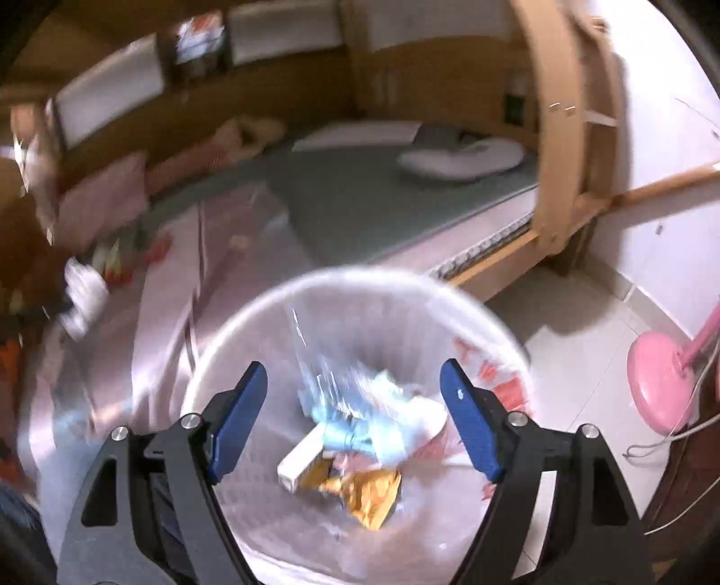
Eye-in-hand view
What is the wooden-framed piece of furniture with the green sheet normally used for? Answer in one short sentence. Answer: It is normally used for sleeping on.
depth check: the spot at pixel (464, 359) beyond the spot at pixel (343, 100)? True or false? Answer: false
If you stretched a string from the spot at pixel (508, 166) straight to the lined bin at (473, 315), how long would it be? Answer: roughly 24.0 inches
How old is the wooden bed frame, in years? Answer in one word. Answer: Unknown
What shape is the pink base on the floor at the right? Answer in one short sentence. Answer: The pink base is round.
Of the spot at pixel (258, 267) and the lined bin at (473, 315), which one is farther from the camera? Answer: Probably the spot at pixel (258, 267).
